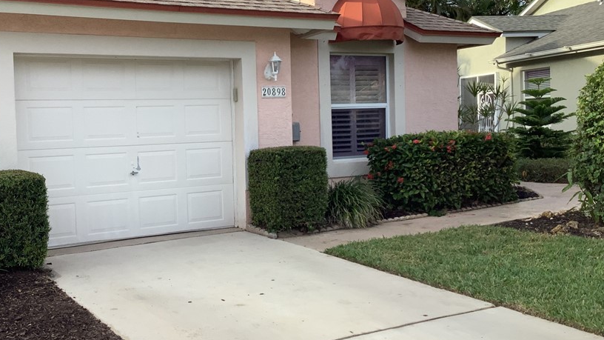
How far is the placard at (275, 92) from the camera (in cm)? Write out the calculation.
Opposite edges: (261, 92), (286, 91)
True size ≈ 31.8 cm
Size in pixels = √((286 − 261)² + (92 − 91)²) = 25 px
Focal length ≈ 680 px
Distance from the camera = focal length × true size ÷ size in pixels = 680 × 31.8 ÷ 25 = 865.0 cm
